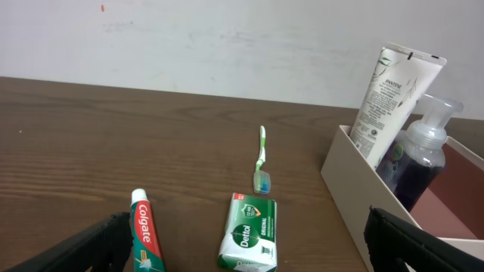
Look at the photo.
(1) If every pixel's x is replaced by the image width minus x, which side of the toothpaste tube near (147, 250) does the spray bottle near (412, 163) land on, left or right?
Solution: Left
(2) When the toothpaste tube near (147, 250) is pulled away from the spray bottle near (412, 163), which side of the toothpaste tube near (147, 250) goes first, left or right?
Solution: Left
(3) Plotting raw top-origin pixel (x, y) centers on a standard y-up chart, which point sits nearer the chart's bottom, the toothpaste tube near (147, 250) or the spray bottle near (412, 163)?
Solution: The spray bottle
(4) If the screen darkens row by row starting at the top, which of the spray bottle near (412, 163) or the toothpaste tube near (147, 250) goes dark first?
Solution: The spray bottle
